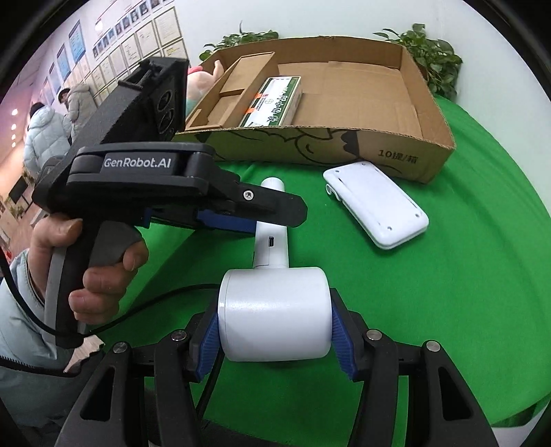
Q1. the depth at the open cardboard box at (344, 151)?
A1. ~21.3 cm

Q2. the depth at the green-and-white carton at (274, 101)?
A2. ~27.3 cm

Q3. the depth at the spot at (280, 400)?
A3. ~12.4 cm

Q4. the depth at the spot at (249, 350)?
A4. ~10.0 cm

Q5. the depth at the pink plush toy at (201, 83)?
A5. ~28.4 cm

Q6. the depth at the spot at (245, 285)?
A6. ~11.1 cm

